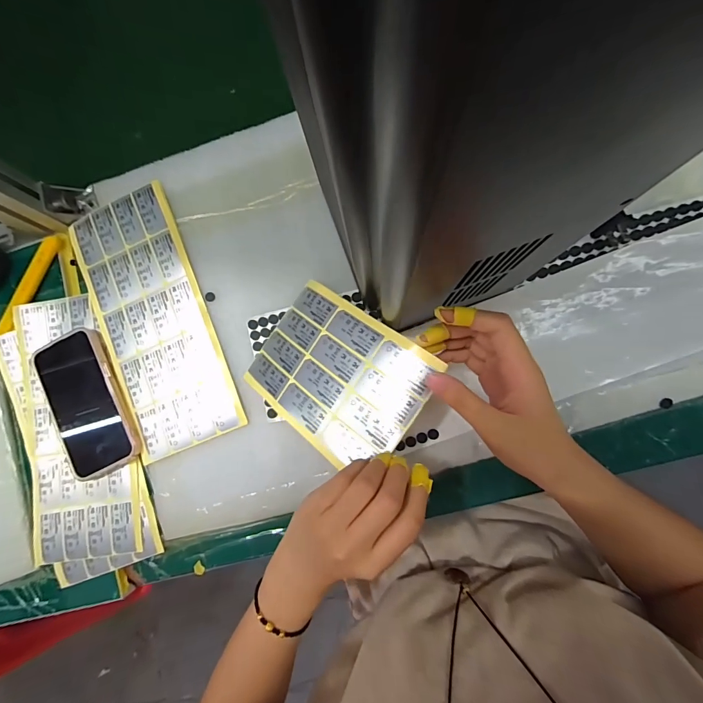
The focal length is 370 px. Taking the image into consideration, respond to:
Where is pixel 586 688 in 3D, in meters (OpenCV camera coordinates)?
(0.125, 0.181, 0.203)

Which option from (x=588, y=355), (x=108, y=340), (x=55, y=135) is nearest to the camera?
(x=588, y=355)

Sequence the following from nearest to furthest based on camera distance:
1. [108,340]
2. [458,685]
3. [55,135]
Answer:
1. [458,685]
2. [108,340]
3. [55,135]

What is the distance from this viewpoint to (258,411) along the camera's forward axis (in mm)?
366

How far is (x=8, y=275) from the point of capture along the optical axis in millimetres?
409

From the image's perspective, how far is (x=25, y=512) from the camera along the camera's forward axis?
37.4cm

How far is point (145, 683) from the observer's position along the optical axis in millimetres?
1137

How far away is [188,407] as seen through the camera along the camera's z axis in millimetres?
372

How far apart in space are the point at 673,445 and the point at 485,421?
215 millimetres

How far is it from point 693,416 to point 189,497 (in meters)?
0.48

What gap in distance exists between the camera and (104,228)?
1.293 ft

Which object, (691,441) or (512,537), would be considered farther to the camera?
(512,537)

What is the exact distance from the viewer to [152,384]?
37.5 cm

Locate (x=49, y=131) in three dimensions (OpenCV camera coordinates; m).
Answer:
(-0.638, -0.464, 0.759)

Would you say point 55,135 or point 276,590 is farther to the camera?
point 55,135

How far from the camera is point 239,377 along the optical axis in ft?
1.21

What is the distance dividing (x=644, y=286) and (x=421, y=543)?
0.34 m

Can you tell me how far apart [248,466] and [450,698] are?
23.7 cm

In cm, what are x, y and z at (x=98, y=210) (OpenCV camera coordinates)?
(-27.6, -15.3, 39.4)

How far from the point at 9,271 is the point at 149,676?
1.35 m

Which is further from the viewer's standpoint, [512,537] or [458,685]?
[512,537]

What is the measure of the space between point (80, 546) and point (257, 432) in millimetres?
221

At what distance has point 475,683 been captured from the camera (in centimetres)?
23.0
